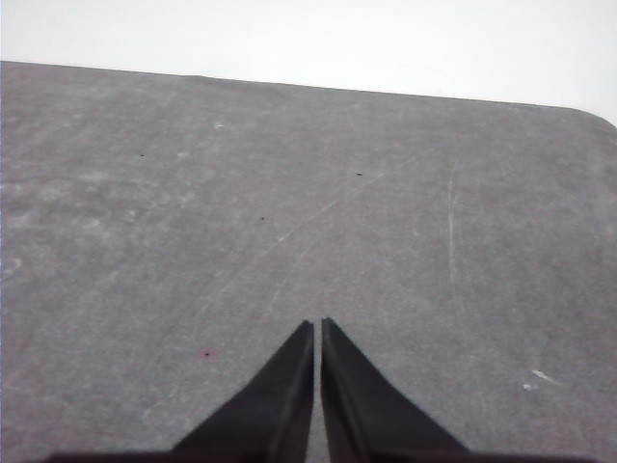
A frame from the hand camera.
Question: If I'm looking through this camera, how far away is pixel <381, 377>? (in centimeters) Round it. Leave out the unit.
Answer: 9

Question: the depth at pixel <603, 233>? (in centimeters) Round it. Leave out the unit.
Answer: 39

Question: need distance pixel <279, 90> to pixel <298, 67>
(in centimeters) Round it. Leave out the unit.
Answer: 4

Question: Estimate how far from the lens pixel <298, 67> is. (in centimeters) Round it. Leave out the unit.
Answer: 65

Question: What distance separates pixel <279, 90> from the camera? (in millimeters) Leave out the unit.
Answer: 659

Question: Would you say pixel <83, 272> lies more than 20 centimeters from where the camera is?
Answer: Yes

